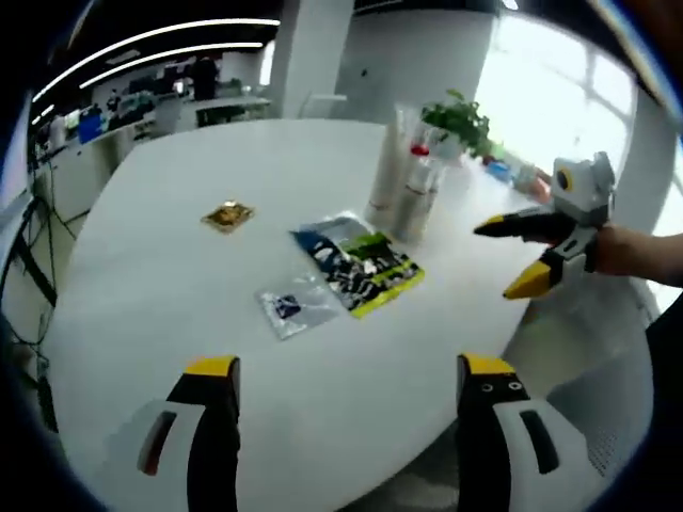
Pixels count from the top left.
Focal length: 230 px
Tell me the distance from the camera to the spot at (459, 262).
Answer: 0.321 metres
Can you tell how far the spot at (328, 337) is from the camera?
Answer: 0.200 metres
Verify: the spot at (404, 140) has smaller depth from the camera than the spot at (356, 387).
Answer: no
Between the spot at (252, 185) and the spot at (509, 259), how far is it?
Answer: 0.518 metres
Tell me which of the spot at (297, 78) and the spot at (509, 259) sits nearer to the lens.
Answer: the spot at (509, 259)
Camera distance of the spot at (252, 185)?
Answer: 0.386 metres
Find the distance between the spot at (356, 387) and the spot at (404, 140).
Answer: 0.291 metres
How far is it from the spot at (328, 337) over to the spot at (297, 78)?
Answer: 2.983 metres
